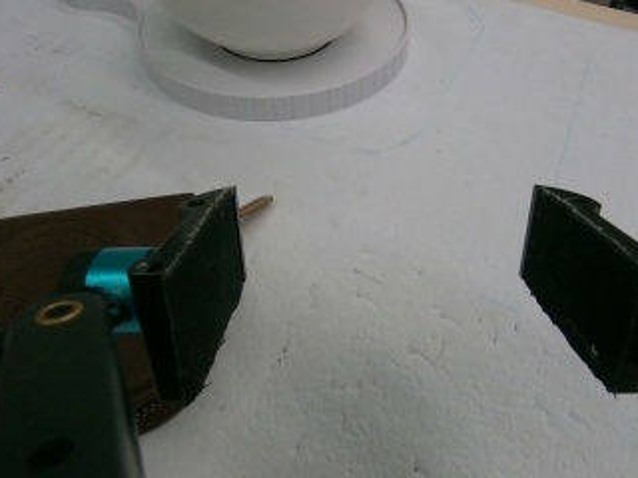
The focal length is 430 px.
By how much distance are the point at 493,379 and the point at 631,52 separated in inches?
9.83

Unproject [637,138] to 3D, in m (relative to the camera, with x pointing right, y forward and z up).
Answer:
(0.167, 0.216, 0.053)

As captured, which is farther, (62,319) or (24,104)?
(24,104)

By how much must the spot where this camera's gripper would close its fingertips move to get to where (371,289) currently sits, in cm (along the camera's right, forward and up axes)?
(0.4, 5.8, -1.4)

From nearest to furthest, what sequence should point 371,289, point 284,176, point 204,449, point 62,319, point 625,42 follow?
1. point 62,319
2. point 204,449
3. point 371,289
4. point 284,176
5. point 625,42

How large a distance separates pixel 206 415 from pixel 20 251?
8.3cm

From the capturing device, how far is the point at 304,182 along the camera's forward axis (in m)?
0.206

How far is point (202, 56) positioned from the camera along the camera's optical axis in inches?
9.80

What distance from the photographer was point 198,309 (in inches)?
3.47

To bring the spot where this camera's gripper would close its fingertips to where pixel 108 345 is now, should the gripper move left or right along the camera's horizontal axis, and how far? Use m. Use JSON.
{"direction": "left", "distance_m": 0.047}

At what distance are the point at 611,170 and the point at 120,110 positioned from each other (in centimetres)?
25.6

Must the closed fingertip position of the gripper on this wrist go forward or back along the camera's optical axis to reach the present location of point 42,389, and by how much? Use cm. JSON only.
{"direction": "back", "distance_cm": 5.5}

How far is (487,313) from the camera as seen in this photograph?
0.160 meters

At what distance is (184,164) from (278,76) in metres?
0.070

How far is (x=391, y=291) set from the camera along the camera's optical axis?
0.168m

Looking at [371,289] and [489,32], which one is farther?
[489,32]

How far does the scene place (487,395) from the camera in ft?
0.469

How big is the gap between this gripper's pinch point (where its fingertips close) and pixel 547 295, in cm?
4.1

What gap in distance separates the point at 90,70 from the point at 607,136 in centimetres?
29.5

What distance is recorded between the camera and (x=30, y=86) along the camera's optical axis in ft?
0.846

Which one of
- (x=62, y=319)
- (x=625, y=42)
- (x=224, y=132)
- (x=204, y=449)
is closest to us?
(x=62, y=319)

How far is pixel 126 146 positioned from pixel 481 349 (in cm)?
19.2

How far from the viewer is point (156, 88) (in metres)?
0.254

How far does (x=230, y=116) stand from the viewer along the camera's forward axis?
0.770 ft

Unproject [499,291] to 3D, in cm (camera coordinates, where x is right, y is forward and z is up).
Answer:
(7.1, 16.5, -2.1)

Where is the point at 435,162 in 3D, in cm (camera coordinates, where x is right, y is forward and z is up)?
(5.8, 21.0, 3.8)

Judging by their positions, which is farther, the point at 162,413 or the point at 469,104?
the point at 469,104
